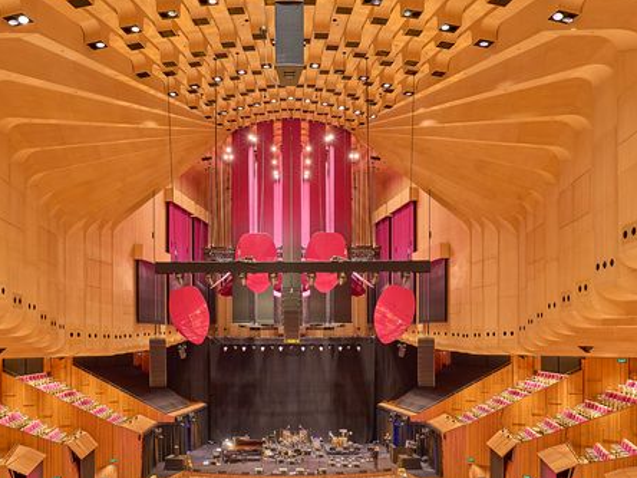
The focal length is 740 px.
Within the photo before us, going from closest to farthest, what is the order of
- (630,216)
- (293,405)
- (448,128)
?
(630,216)
(448,128)
(293,405)

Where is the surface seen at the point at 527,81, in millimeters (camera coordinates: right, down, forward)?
(2420, -1832, 8704)

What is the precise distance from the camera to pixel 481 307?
17.0 metres

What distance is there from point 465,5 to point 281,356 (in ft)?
60.0

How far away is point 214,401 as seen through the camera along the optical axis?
24.1 metres

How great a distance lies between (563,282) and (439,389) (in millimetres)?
11693

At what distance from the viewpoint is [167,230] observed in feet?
71.0

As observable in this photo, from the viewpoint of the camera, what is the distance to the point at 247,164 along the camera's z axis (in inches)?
916

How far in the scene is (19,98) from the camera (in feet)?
29.7

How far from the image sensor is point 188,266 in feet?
35.5

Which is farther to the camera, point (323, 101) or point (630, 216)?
point (323, 101)

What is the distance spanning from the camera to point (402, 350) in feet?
67.8

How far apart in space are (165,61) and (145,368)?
15.9m

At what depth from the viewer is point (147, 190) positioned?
15.8m

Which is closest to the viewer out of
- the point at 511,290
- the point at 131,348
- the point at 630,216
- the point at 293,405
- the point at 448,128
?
the point at 630,216

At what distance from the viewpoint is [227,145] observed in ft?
63.8

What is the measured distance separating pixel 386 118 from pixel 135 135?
406cm

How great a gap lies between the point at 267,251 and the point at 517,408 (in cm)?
760

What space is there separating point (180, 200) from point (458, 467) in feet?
35.7

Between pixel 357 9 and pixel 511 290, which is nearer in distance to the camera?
pixel 357 9

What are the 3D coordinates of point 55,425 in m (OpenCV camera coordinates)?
(-6.43, 4.56, 17.74)

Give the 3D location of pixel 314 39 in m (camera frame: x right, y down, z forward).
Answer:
(-0.05, -2.38, 8.85)

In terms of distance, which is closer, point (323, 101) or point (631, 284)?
point (631, 284)
